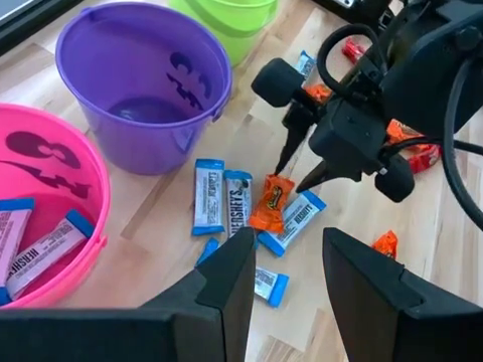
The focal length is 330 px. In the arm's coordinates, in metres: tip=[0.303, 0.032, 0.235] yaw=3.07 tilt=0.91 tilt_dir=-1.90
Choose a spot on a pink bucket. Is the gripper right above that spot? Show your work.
Pink bucket: at (14, 154)
Going straight down, the gripper lands at: (192, 324)
Error right in the picture ≈ -0.167 m
Error up in the picture ≈ 0.115 m
Picture right, in the arm's axes = (cos(yaw), sin(yaw)) = (cos(3.07), sin(3.07)) = (-0.997, 0.072)
Picture up, in the arm's axes = (-sin(yaw), cos(yaw)) = (-0.072, -0.997)
Move = error right · picture right + error up · picture up = -0.167 · (-0.997, 0.072) + 0.115 · (-0.072, -0.997) = (0.158, -0.127) m
New position = tip + move = (0.303, 0.032) + (0.158, -0.127) = (0.461, -0.095) m
Length of the move = √(0.158² + (-0.127)²) = 0.203 m
Lined up (within 0.02 m)? 0.203 ≥ 0.02, so no
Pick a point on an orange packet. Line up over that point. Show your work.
Orange packet: at (265, 220)
Going straight down, the gripper lands at: (192, 324)
Error right in the picture ≈ 0.065 m
Error up in the picture ≈ 0.106 m
Picture right, in the arm's axes = (cos(yaw), sin(yaw)) = (cos(3.07), sin(3.07)) = (-0.997, 0.072)
Picture up, in the arm's axes = (-sin(yaw), cos(yaw)) = (-0.072, -0.997)
Move = error right · picture right + error up · picture up = 0.065 · (-0.997, 0.072) + 0.106 · (-0.072, -0.997) = (-0.072, -0.101) m
New position = tip + move = (0.303, 0.032) + (-0.072, -0.101) = (0.231, -0.069) m
Length of the move = √((-0.072)² + (-0.101)²) = 0.124 m
Lined up to begin with (within 0.02 m)? 0.124 ≥ 0.02, so no
